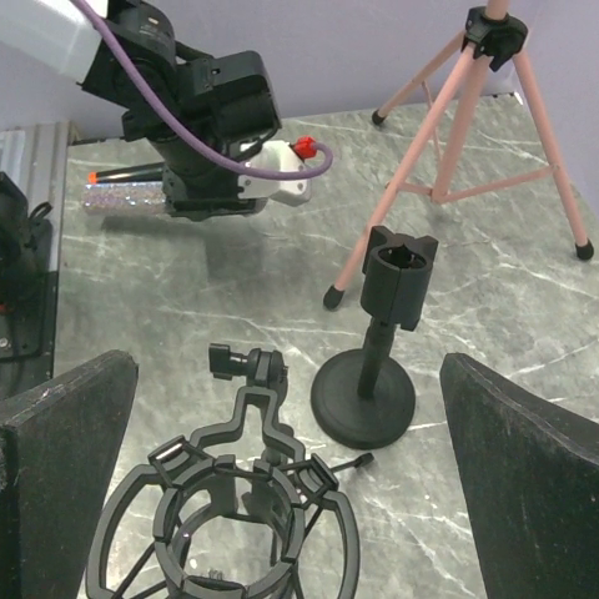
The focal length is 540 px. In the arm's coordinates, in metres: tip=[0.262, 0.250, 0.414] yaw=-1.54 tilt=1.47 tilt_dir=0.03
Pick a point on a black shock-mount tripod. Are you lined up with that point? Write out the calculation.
Black shock-mount tripod: at (230, 512)
Where the gripper would land, going straight down: (286, 460)
Gap right in the picture ~ -0.023 m
Gap up in the picture ~ -0.014 m
Picture right, in the arm's axes = (cos(yaw), sin(yaw)) = (cos(-1.54), sin(-1.54)) = (0.031, -1.000)
Picture up, in the arm's axes = (-sin(yaw), cos(yaw)) = (1.000, 0.031)
Move = gap right * picture right + gap up * picture up = -0.023 * (0.031, -1.000) + (-0.014) * (1.000, 0.031) = (-0.015, 0.023) m
Goal = tip + move = (0.262, 0.250) + (-0.015, 0.023) = (0.247, 0.273) m
Distance to move = sqrt((-0.015)**2 + 0.023**2) = 0.027 m
Lined up (within 0.02 m)? 0.027 >= 0.02, so no
